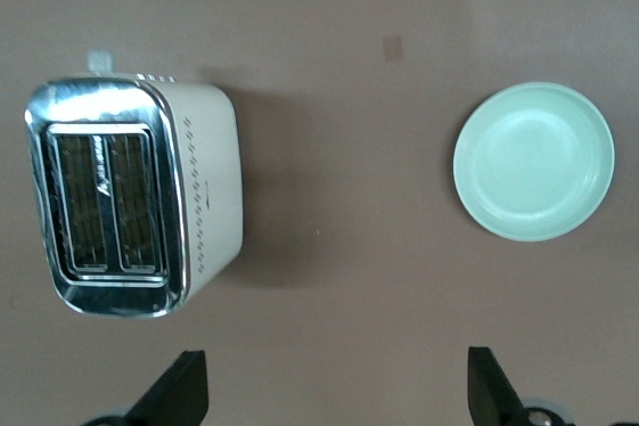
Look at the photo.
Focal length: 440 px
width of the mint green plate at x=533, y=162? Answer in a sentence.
From the image, the width of the mint green plate at x=533, y=162 is estimated at 20.0cm.

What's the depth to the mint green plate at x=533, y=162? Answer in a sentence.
In camera coordinates, the mint green plate at x=533, y=162 has a depth of 57.1cm.

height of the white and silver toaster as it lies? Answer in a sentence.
The white and silver toaster stands 18.5cm high.

